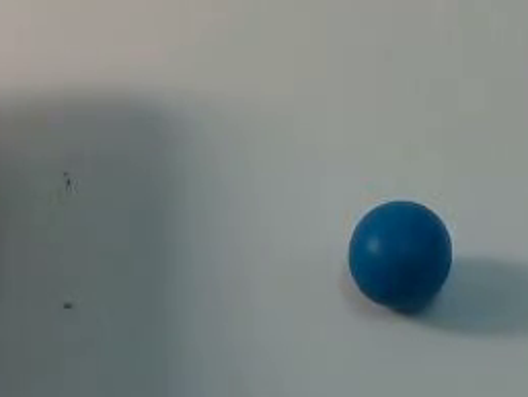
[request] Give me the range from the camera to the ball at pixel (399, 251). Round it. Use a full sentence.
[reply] Measured from the camera, the ball at pixel (399, 251) is 0.48 m away.
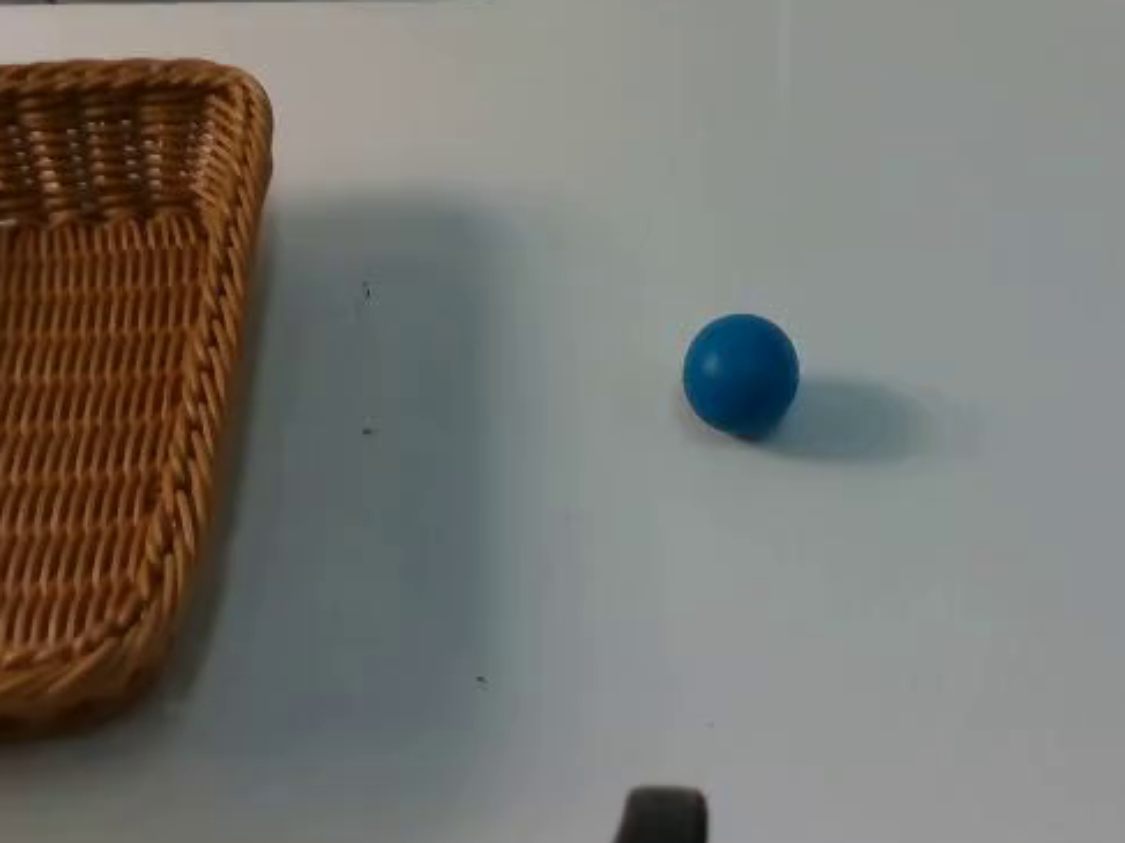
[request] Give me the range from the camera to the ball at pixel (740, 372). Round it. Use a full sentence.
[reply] Measured from the camera, the ball at pixel (740, 372) is 0.48 m away.
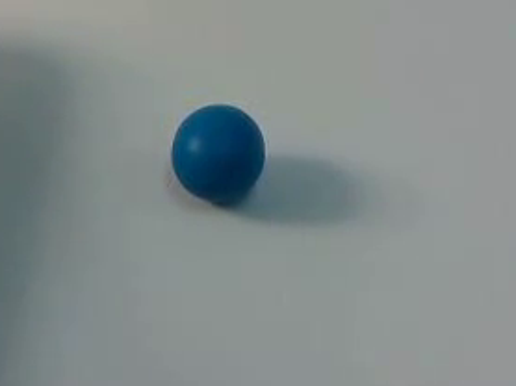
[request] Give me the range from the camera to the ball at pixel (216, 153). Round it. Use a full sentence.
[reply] Measured from the camera, the ball at pixel (216, 153) is 0.48 m away.
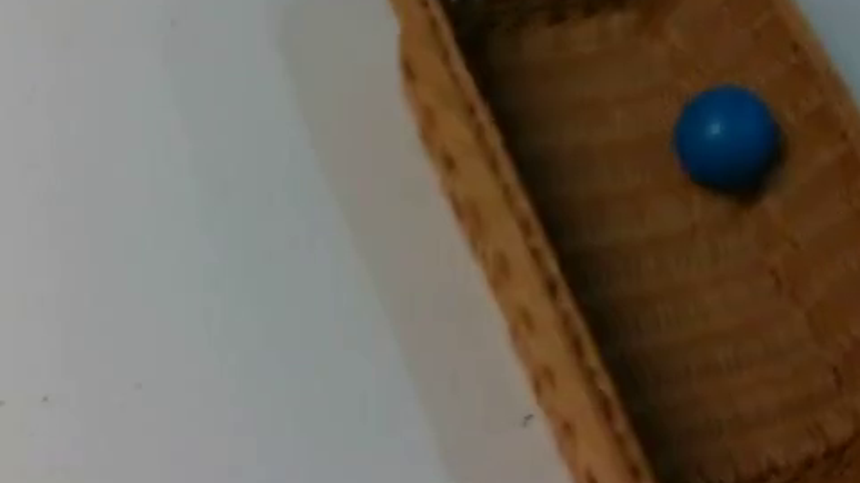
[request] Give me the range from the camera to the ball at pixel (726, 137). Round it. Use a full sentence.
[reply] Measured from the camera, the ball at pixel (726, 137) is 0.49 m away.
